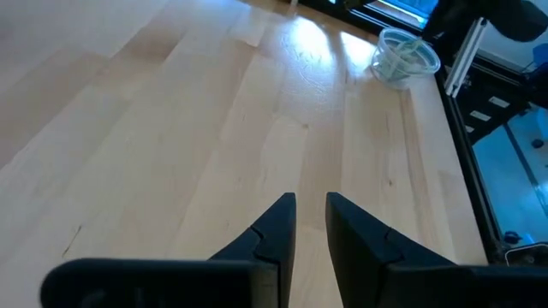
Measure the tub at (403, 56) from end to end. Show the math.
Actual size: about 10.0 cm
Endpoints: (375, 50), (438, 68)
Size in pixels = sqrt((438 - 375)^2 + (68 - 50)^2) = 66 px
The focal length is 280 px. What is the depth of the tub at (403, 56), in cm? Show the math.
Distance from the camera = focal length * actual size / size in pixels = 280 * 10.0 / 66 = 42.4 cm
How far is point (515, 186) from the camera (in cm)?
184.3
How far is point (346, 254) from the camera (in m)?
0.078
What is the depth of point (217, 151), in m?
0.284
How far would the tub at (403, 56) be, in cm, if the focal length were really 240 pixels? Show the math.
Distance from the camera = focal length * actual size / size in pixels = 240 * 10.0 / 66 = 36.4 cm
